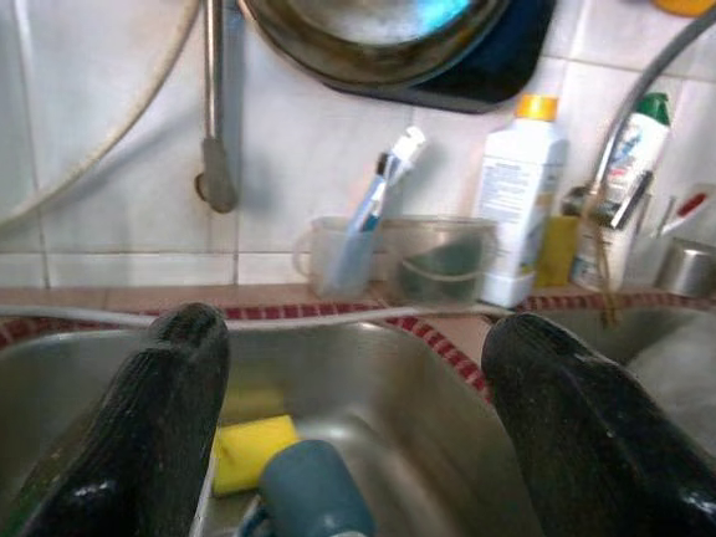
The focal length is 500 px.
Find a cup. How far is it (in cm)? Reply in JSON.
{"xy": [313, 502], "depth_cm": 39.8}
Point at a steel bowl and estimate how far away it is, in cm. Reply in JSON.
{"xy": [356, 44], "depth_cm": 44.2}
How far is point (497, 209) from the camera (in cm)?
54.8
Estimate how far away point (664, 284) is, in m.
0.704
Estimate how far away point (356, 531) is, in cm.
38.6
